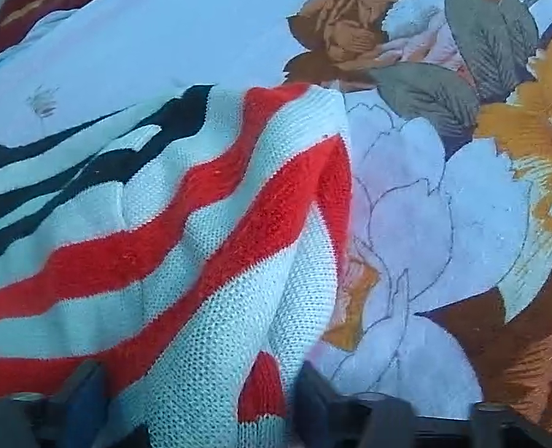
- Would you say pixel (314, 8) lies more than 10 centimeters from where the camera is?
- yes
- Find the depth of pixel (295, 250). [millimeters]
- The distance from the camera to pixel (295, 250) is 130 millimeters.
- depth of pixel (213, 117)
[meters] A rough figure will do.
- Pixel (213, 117) lies at roughly 0.17 meters from the camera.
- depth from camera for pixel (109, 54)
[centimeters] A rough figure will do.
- The distance from the camera to pixel (109, 54) is 36 centimeters.
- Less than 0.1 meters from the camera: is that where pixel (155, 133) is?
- no
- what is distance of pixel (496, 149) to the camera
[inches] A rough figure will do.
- Looking through the camera, pixel (496, 149) is about 7 inches away.
